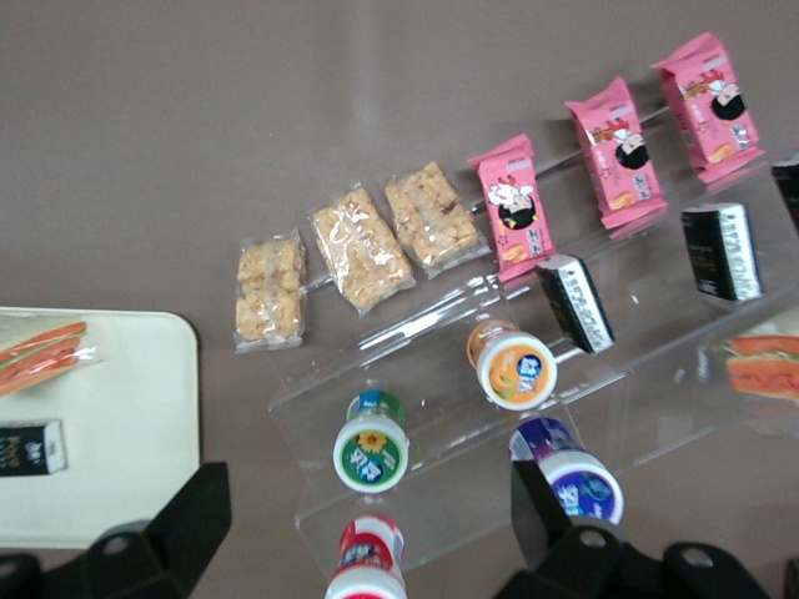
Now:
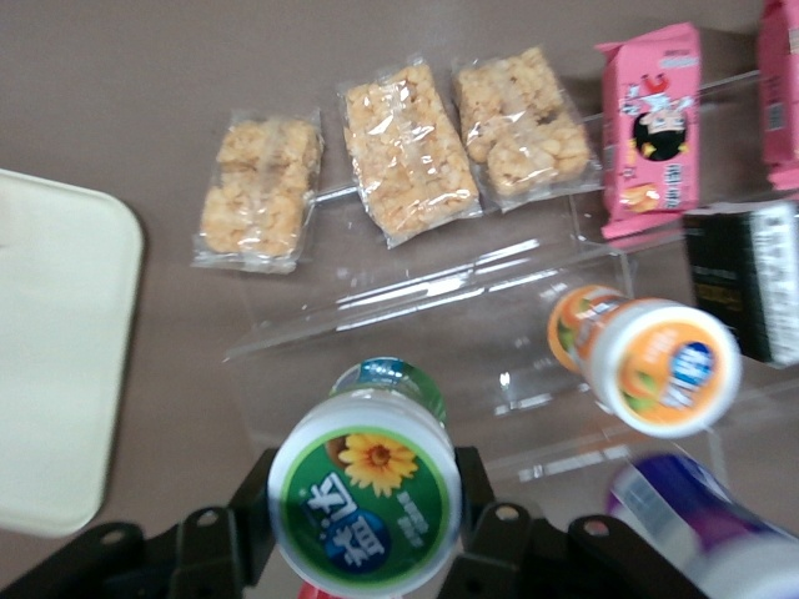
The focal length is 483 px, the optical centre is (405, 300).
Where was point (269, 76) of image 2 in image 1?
[259, 212]
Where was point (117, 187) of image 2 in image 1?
[172, 306]
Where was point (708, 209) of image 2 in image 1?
[547, 261]
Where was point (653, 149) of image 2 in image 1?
[515, 222]
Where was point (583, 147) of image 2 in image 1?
[471, 229]
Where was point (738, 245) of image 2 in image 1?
[557, 288]
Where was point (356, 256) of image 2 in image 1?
[342, 321]
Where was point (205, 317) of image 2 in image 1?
[247, 382]
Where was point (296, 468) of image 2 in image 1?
moved
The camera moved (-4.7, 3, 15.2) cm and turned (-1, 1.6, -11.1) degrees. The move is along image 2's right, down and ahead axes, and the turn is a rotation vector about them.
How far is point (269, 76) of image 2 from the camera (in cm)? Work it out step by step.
Same point in image 1: (259, 212)
Lens distortion: small
Corrected for the turn = (259, 212) rotated by (1, -1.6, 11.1) degrees = (264, 174)
Disparity in y = 174 - 76 = 98 px
Pixels from centre = 174 - 300 = -126 px
Depth = (focal length · move down - pixels from centre · move ahead) / disparity = (483 · 3 - (-126) · 15.2) / 98 = (1449 - (-1915.2)) / 98 = 3364.2 / 98 = 34.3 cm
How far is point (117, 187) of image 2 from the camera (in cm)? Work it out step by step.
Same point in image 1: (172, 306)
Lens distortion: small
Corrected for the turn = (172, 306) rotated by (1, -1.6, 11.1) degrees = (159, 251)
Disparity in y = 251 - 187 = 64 px
Pixels from centre = 251 - 300 = -49 px
Depth = (focal length · move down - pixels from centre · move ahead) / disparity = (483 · 3 - (-49) · 15.2) / 64 = (1449 - (-744.8)) / 64 = 2193.8 / 64 = 34.3 cm
